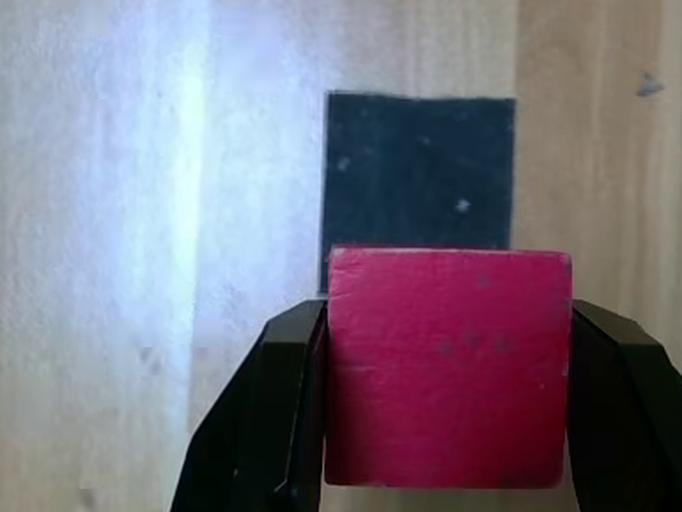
I'm about to grab the red block at pixel x=449, y=339. How wide is it?
(1) 1.6 in
(2) 2.3 in
(1)
Estimate the camera's range to the red block at pixel x=449, y=339.
(1) 9.9 in
(2) 4.6 in
(2)
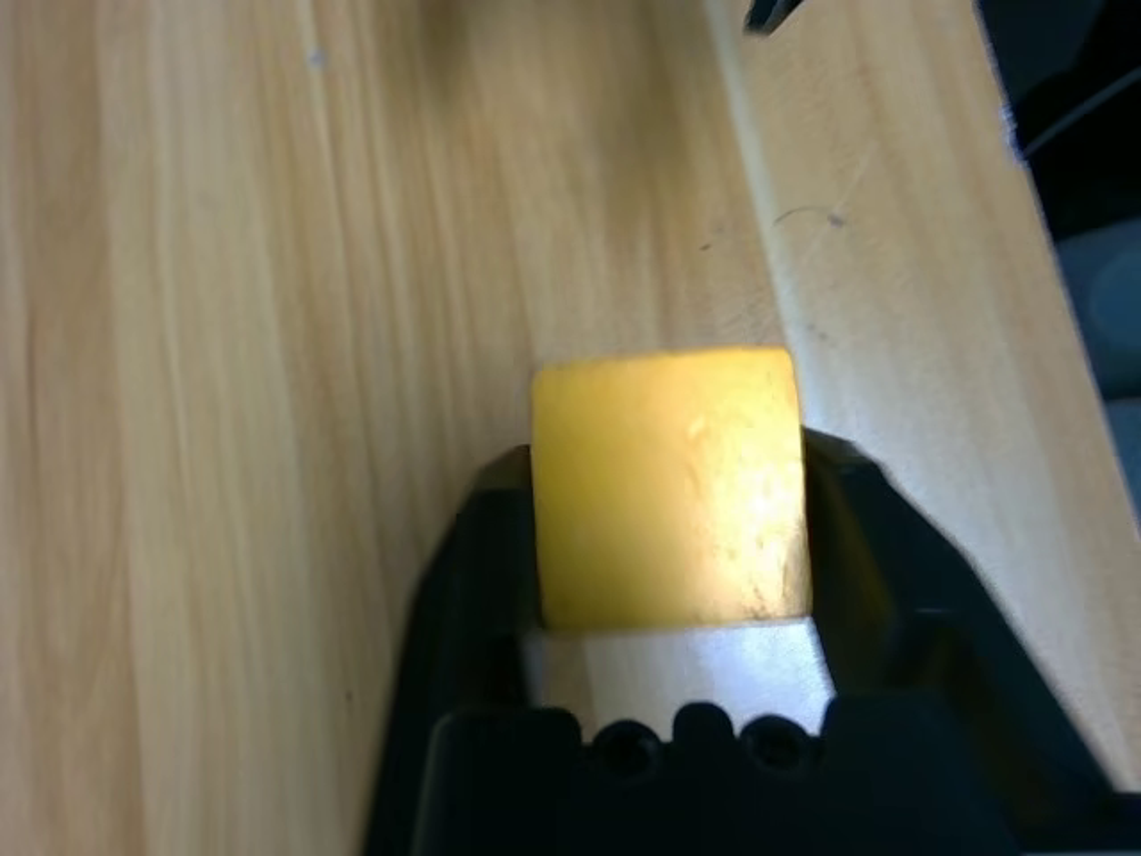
I'm about to grab the yellow block at pixel x=667, y=464. How wide is it?
(1) 1.5 in
(2) 0.8 in
(1)
Estimate the camera's range to the yellow block at pixel x=667, y=464.
(1) 1.9 in
(2) 8.4 in
(3) 0.9 in
(4) 4.0 in
(4)
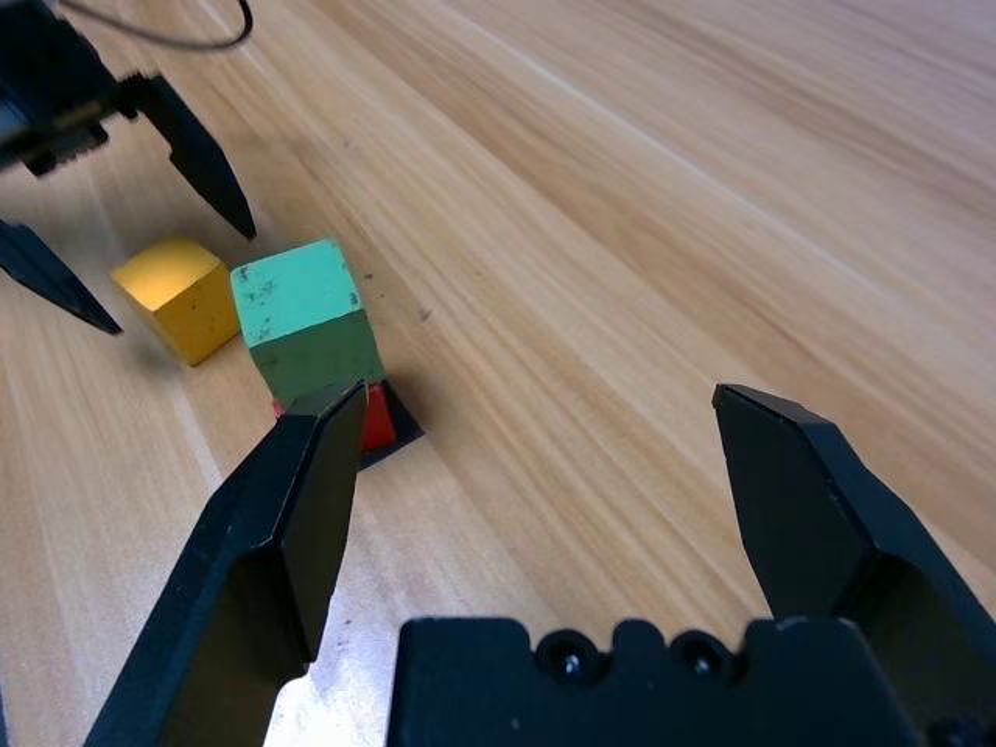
Estimate the camera's range to the green block at pixel x=302, y=315.
(1) 22.8 in
(2) 8.1 in
(3) 13.6 in
(2)
